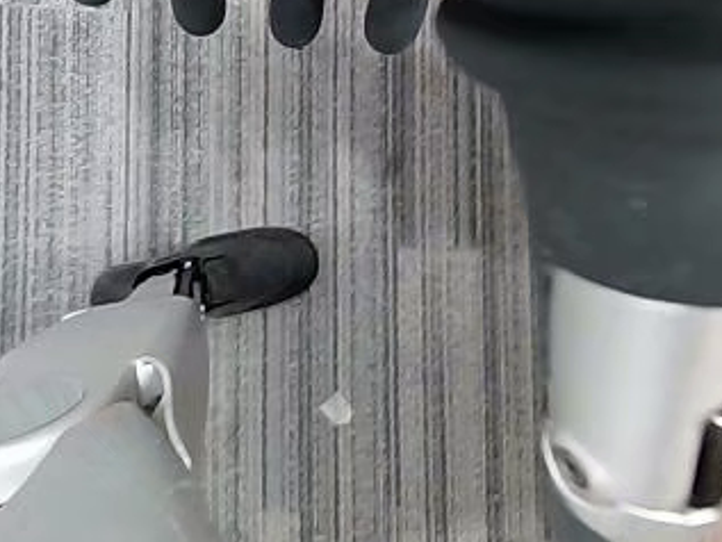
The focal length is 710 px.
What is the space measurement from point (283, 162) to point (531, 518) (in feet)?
1.255

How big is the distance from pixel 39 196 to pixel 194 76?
0.161 m

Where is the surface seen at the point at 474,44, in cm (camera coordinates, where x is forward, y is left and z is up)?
(7.2, -1.1, 2.3)

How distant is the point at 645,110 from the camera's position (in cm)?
6.6

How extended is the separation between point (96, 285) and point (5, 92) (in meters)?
0.172

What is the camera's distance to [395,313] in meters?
0.636

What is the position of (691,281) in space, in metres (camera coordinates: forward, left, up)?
(0.078, -0.032, -0.001)

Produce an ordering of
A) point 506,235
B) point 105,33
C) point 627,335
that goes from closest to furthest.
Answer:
point 627,335 → point 105,33 → point 506,235

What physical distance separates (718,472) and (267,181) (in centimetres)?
52.4

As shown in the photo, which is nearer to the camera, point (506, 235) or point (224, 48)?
point (224, 48)

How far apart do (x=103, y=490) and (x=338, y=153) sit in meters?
0.465

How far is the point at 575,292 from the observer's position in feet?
0.285

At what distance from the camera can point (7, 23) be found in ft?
1.713

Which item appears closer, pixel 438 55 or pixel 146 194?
pixel 146 194

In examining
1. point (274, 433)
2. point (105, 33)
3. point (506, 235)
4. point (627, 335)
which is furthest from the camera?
point (506, 235)

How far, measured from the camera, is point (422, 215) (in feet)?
2.102

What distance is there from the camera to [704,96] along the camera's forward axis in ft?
0.208

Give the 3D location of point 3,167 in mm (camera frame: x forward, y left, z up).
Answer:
(528, 283, 82)

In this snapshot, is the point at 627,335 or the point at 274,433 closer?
the point at 627,335

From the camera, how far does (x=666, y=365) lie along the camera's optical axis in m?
0.085

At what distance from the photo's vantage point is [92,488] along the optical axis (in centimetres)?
17.7

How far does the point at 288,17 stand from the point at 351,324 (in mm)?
459

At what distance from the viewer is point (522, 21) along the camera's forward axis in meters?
0.067
